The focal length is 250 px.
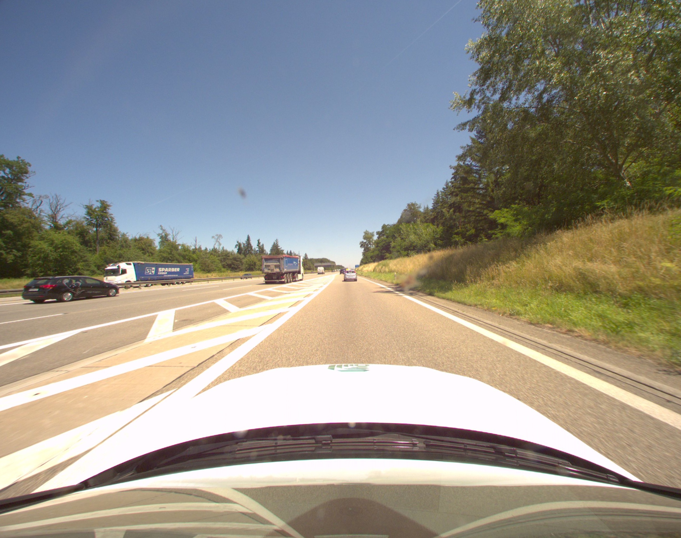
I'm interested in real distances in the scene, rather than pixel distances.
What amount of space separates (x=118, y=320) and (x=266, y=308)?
15.6ft

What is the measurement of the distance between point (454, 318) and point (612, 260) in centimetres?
495

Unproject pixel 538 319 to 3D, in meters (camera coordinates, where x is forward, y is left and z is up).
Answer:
(6.42, -4.87, -1.30)

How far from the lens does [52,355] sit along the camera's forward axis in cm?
495

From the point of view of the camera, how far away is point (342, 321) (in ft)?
24.8

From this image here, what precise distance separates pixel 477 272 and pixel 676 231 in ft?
24.5

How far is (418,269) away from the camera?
2363 cm

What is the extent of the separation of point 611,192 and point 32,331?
21.3 m

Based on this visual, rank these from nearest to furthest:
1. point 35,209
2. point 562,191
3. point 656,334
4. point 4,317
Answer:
point 656,334, point 4,317, point 562,191, point 35,209

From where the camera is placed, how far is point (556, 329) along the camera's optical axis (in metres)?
5.73

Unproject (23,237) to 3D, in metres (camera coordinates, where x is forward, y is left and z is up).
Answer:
(54.20, 68.45, 6.37)

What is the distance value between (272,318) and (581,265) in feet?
31.6

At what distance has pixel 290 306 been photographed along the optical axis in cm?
1098

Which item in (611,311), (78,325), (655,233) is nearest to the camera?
(611,311)

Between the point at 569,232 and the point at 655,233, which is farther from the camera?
the point at 569,232

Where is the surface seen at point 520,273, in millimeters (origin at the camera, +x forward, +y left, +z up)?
(10695, -7335, -245)

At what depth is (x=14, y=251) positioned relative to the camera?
50.7 m

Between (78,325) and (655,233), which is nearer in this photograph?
(655,233)

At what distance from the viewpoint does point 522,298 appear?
27.5 ft

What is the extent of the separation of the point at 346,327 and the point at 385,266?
39.2 m

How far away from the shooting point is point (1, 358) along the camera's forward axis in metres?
4.79

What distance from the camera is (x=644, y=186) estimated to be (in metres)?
10.6

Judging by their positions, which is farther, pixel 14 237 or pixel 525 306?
pixel 14 237
